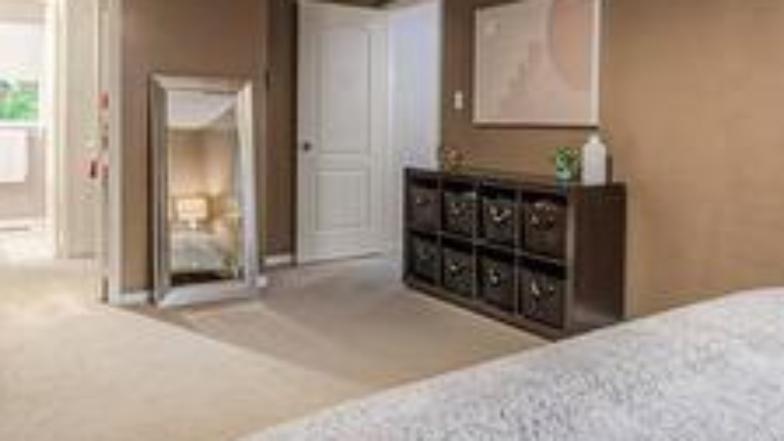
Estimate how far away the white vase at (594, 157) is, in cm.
360.2
